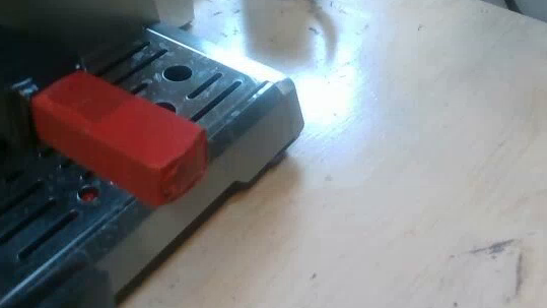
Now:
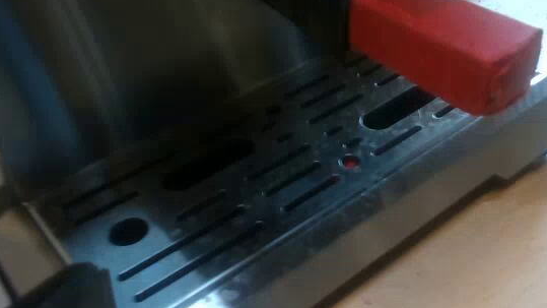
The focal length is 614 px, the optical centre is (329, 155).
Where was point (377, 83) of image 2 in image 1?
hidden
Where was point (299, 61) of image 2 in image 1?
hidden
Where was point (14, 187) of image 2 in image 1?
out of view
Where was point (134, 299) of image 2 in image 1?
out of view
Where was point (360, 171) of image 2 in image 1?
[99, 203]
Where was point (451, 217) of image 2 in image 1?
[201, 223]
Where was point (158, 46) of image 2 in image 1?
out of view
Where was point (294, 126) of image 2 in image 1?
[25, 161]
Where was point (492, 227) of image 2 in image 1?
[239, 227]
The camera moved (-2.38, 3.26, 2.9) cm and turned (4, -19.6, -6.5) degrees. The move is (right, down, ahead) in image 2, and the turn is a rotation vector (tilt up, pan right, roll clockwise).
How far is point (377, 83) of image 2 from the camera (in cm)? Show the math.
Same point in image 1: hidden, so can't triangulate
Depth ≈ 37.8 cm
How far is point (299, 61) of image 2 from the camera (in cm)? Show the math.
Same point in image 1: hidden, so can't triangulate
Depth ≈ 39.7 cm
